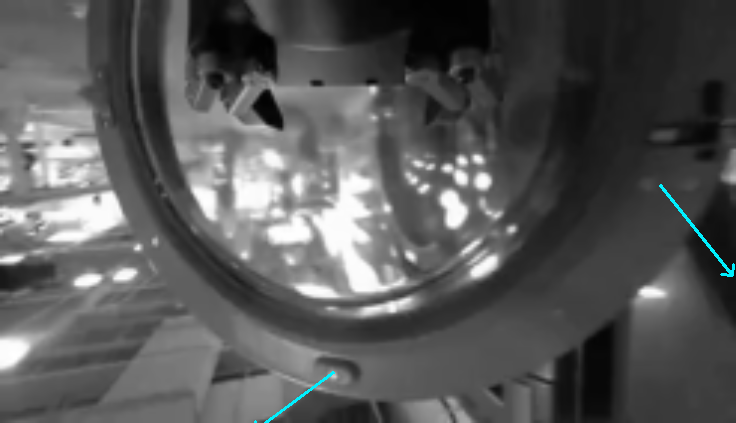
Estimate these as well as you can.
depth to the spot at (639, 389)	12.7 inches
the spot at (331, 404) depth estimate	238.6 inches
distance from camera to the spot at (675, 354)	11.4 inches
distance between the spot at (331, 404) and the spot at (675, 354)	258.0 inches
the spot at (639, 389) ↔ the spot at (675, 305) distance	3.4 inches
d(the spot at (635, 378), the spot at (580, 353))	3.1 inches
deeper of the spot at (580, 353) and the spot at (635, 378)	the spot at (580, 353)
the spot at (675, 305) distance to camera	11.4 inches
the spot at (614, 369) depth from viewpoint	14.1 inches
